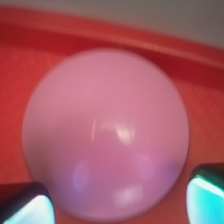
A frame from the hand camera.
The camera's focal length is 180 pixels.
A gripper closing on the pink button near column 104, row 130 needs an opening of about 0.066 m.
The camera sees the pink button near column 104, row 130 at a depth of 0.073 m.
